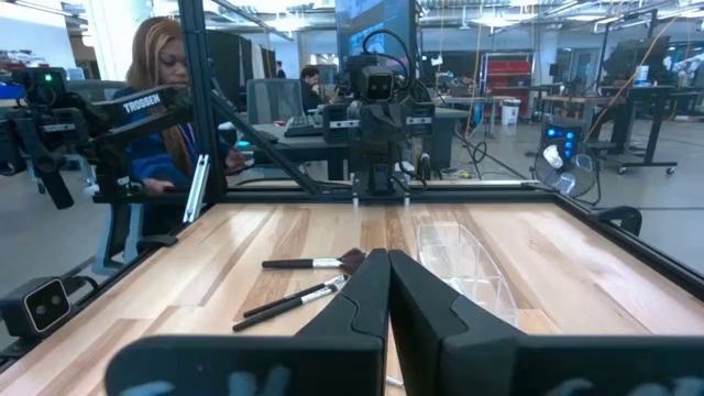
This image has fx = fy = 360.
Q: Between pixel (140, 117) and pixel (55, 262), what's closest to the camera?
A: Pixel (140, 117) and pixel (55, 262) differ in depth, and the closer of them is pixel (140, 117).
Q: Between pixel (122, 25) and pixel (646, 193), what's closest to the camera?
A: Pixel (122, 25) and pixel (646, 193) differ in depth, and the closer of them is pixel (646, 193).
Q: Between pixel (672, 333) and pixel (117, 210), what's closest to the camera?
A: Pixel (672, 333) and pixel (117, 210) differ in depth, and the closer of them is pixel (672, 333).
